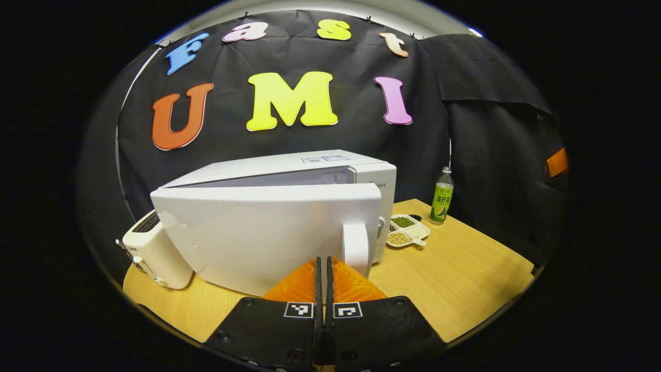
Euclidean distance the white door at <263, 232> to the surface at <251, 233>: 0.6 in
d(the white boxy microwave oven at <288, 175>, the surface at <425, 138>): 32.6 in
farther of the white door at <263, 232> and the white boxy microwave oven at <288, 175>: the white boxy microwave oven
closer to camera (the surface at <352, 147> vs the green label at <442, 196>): the green label at <442, 196>
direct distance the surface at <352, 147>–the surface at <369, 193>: 22.2 in
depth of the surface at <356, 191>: 5.8 in
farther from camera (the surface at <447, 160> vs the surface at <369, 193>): the surface at <447, 160>
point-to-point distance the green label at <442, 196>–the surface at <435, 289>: 12.4 in
